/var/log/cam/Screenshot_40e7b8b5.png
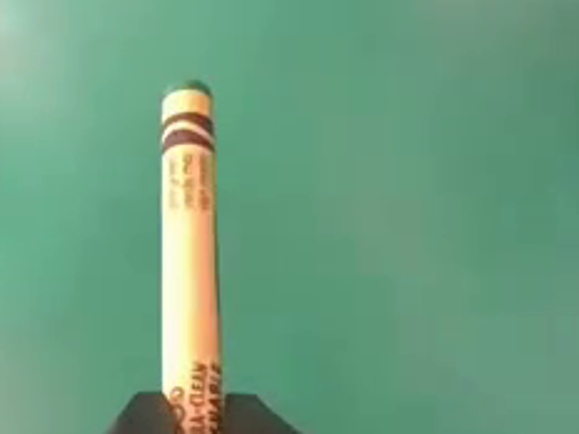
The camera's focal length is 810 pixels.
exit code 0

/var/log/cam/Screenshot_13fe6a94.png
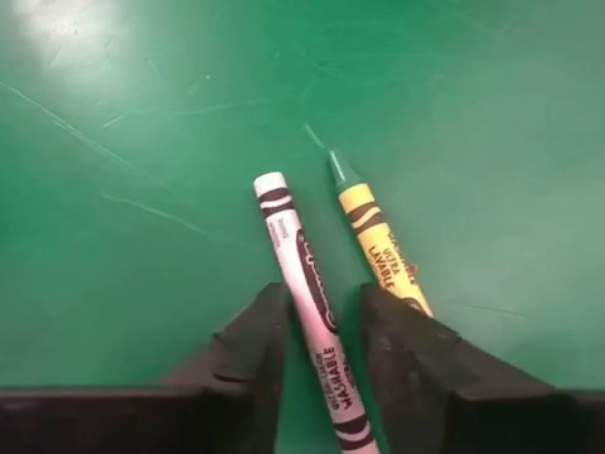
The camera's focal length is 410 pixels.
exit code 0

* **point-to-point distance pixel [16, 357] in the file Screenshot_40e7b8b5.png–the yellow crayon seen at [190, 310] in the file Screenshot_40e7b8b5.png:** 17 centimetres
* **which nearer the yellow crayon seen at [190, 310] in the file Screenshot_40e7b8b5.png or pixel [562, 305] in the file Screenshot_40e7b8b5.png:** The yellow crayon seen at [190, 310] in the file Screenshot_40e7b8b5.png
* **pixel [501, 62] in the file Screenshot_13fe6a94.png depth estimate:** 11 centimetres
